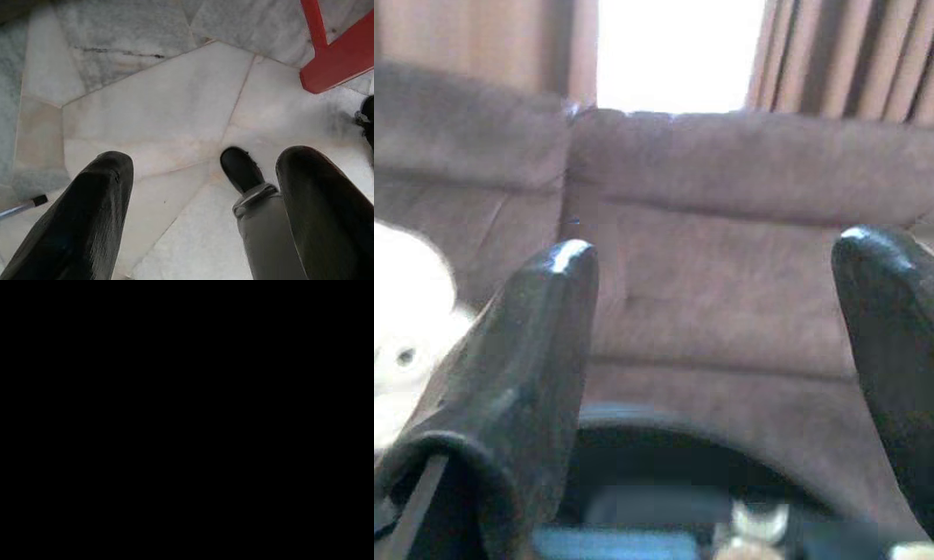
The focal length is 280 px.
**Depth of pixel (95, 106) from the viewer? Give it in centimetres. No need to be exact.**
65 cm

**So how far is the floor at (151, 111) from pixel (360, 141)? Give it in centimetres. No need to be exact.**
46 cm

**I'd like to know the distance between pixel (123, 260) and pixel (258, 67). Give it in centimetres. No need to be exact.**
55 cm

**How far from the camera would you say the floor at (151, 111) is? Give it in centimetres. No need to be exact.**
63 cm

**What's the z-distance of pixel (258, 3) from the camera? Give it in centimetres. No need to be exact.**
59 cm

